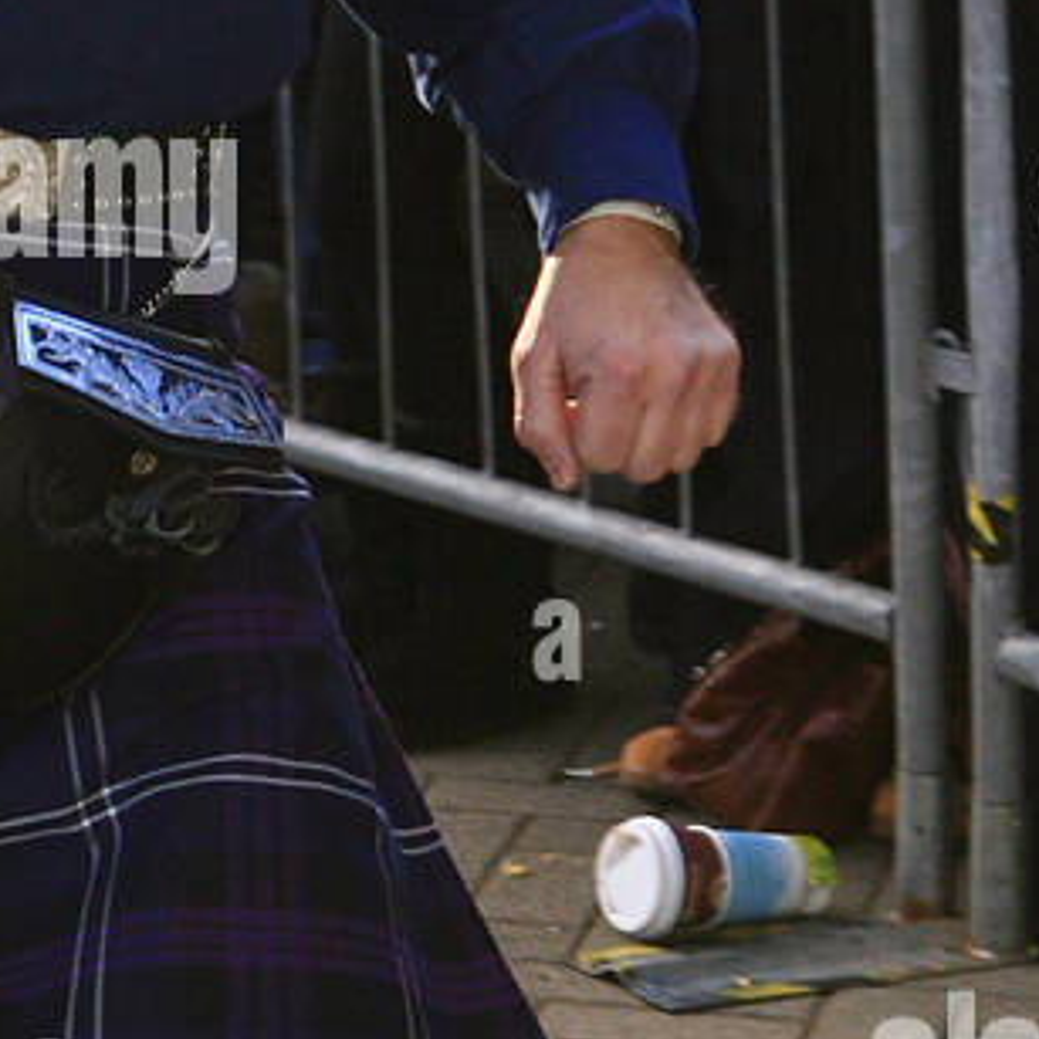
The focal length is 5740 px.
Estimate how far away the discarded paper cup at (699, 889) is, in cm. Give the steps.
Endpoints: (593, 881), (835, 881)
Real size ≈ 23.2 cm
Size in pixels = 835 − 593 = 242 px
Distance = focal length × real size ÷ size in pixels = 5740 × 23.2 ÷ 242 = 550.3 cm
